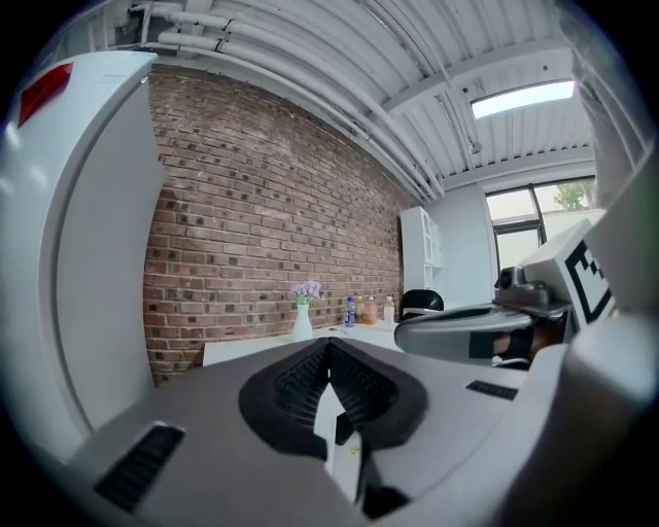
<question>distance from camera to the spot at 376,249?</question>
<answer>Roughly 1.45 m</answer>
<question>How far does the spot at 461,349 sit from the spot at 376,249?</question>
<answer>Roughly 1.43 m</answer>
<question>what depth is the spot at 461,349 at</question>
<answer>Roughly 0.08 m</answer>
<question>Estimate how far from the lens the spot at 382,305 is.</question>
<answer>Roughly 1.46 m</answer>
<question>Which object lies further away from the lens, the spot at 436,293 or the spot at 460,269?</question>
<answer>The spot at 460,269</answer>
